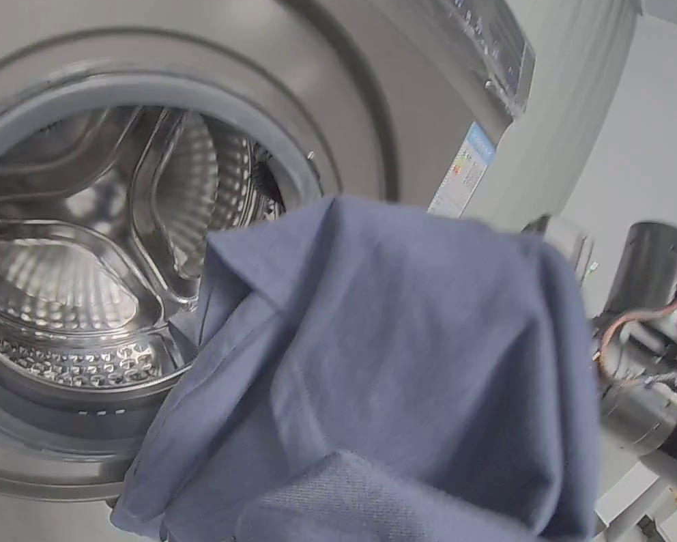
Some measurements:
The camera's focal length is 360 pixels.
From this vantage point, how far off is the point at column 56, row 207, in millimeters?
376 millimeters

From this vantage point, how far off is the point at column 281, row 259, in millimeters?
196 millimeters

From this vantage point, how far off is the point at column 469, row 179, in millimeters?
385 millimeters

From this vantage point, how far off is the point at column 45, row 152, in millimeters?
338 millimeters

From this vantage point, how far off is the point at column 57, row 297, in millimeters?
414 millimeters

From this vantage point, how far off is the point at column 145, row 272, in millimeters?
496 millimeters

